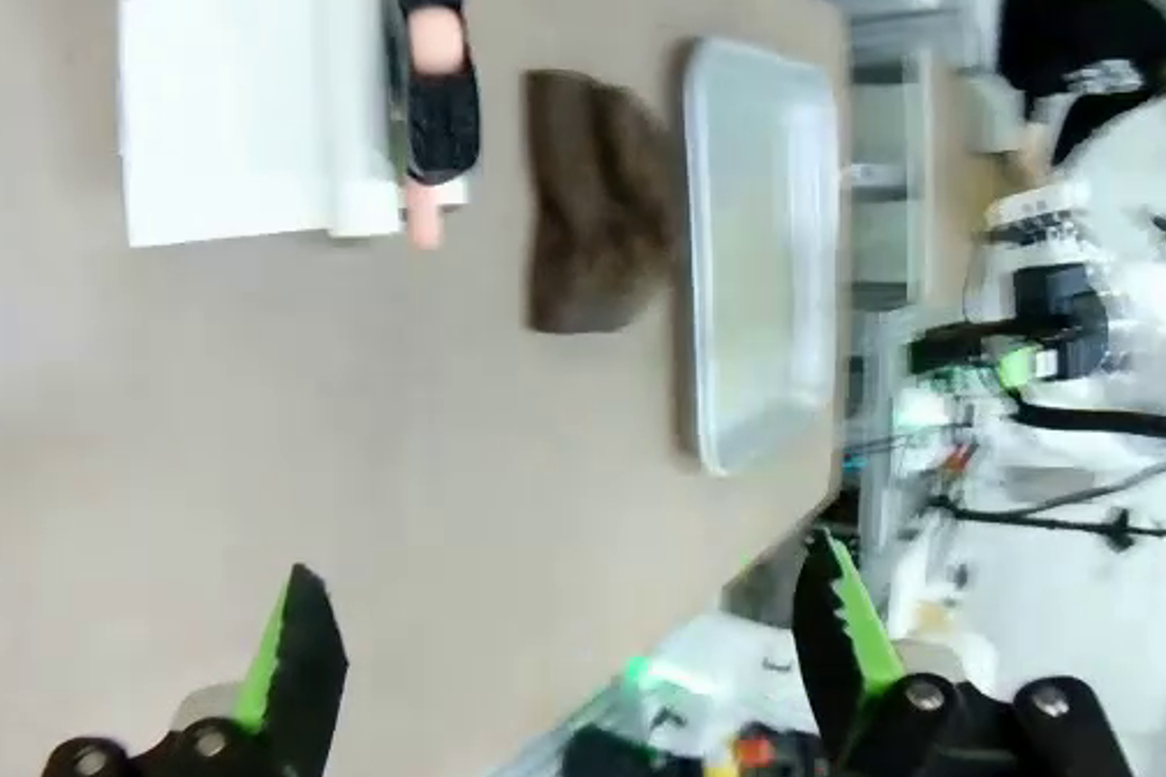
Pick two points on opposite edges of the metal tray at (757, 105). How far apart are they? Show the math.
True span: about 37.3 cm
Edges: (762, 49), (762, 456)
Apparent span = 456 - 49 = 407 px
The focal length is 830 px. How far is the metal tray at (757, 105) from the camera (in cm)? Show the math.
Distance from the camera = focal length * true span / apparent span = 830 * 37.3 / 407 = 76.1 cm
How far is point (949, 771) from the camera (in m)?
0.09
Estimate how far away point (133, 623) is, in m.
0.32
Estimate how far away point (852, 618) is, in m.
0.11
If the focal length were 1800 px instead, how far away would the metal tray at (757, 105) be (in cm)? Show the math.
Distance from the camera = focal length * true span / apparent span = 1800 * 37.3 / 407 = 165.0 cm
